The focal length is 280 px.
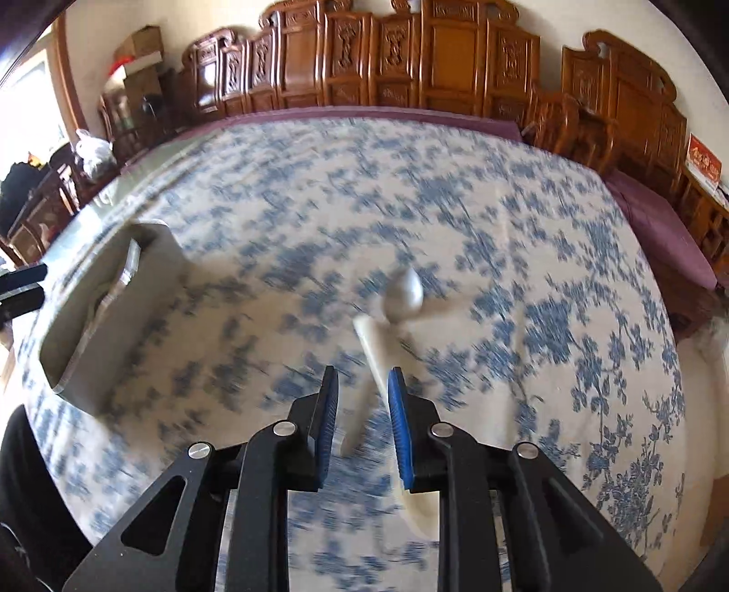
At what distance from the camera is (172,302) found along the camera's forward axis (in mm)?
233

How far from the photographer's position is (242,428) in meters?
0.162

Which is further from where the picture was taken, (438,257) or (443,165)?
(443,165)

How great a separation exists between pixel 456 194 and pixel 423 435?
0.306 metres

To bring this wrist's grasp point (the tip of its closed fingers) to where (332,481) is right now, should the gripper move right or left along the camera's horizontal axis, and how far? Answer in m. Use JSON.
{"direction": "left", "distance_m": 0.019}

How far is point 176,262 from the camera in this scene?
0.240 m

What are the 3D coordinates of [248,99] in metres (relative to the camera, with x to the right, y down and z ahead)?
(-0.627, -1.140, 1.130)

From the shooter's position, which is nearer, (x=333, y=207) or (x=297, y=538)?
(x=297, y=538)

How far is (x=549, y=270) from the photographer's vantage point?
228 mm

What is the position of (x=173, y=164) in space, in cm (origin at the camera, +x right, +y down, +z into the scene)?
(-46.5, -35.3, 50.7)

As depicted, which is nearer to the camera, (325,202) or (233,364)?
(233,364)

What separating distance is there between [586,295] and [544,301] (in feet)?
0.189

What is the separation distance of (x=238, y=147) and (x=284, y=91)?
942mm

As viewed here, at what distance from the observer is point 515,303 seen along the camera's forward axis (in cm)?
20.8

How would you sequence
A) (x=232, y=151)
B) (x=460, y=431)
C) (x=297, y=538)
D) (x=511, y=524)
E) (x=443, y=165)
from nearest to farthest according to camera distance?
(x=511, y=524) → (x=460, y=431) → (x=297, y=538) → (x=443, y=165) → (x=232, y=151)

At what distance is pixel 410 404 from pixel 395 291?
139mm

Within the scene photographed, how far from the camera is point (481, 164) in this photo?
0.363 meters

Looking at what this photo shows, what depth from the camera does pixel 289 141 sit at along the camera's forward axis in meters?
0.459

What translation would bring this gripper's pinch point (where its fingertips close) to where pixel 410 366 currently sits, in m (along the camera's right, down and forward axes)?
(0.031, 0.003, 0.055)

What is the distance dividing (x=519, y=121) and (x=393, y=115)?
515 millimetres

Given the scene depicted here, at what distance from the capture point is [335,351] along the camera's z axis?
0.194 metres

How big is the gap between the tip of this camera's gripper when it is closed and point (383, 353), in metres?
0.060

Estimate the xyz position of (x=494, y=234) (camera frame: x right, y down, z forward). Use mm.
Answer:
(136, -75, 261)

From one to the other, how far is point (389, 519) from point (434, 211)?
0.281m

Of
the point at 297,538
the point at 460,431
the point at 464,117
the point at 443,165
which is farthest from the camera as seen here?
the point at 464,117

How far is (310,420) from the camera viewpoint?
0.270 ft

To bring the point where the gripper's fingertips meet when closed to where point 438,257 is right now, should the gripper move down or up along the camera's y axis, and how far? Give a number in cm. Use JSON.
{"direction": "up", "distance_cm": 8.1}
